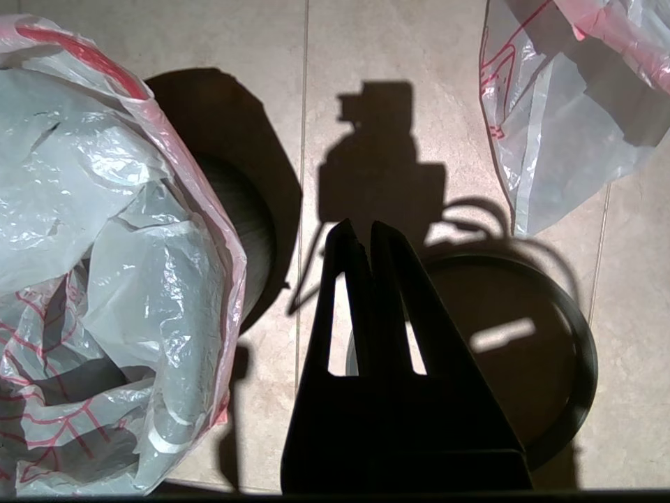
### Which one is closer up, the point at 137,127 or the point at 599,179? Return JSON.
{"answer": "point at 137,127"}

### Where along the depth axis is the point at 317,237, counting from the camera, in centimetres? Round it. Return JSON.
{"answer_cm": 48}

### From the camera, how far is the point at 278,362, in centimetres? Round it. Return JSON.
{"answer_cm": 51}

### What's the z-distance of the point at 276,205 from the camera, in centimetres? Round it. Return JSON.
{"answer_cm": 48}

### depth of the point at 481,64
Use centimetres. Round it. Return JSON.
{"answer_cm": 43}

### Range to the point at 266,167, in centimetres? Round it. Return JSON.
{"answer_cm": 47}

